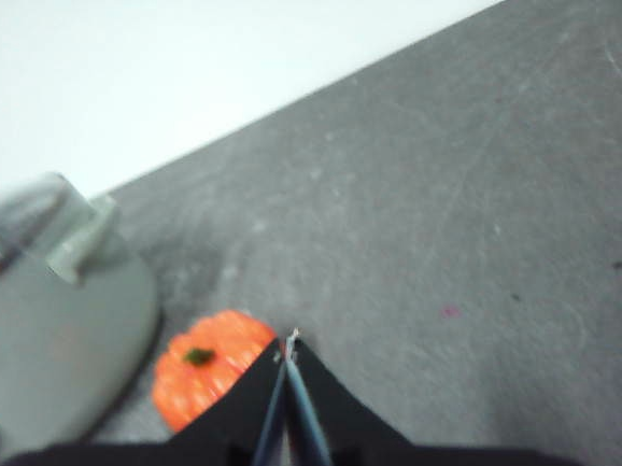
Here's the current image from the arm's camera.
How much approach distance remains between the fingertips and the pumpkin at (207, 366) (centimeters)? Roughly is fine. Approximately 12 centimeters
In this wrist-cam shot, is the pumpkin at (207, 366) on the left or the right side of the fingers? Left
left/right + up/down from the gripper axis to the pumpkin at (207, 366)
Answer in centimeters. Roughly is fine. Left: 4 centimeters / down: 9 centimeters
